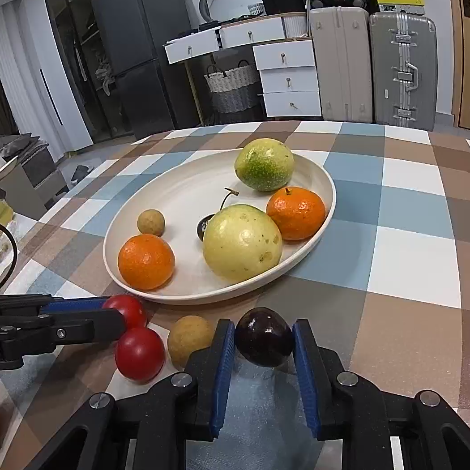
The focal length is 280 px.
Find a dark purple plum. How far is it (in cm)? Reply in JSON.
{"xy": [264, 336], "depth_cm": 11.3}
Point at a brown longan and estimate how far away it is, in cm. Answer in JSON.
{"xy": [190, 339], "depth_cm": 14.0}
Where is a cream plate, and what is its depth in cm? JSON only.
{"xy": [182, 184], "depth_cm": 29.5}
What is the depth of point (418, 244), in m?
0.190
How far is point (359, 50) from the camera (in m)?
1.090
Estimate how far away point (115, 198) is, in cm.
34.1
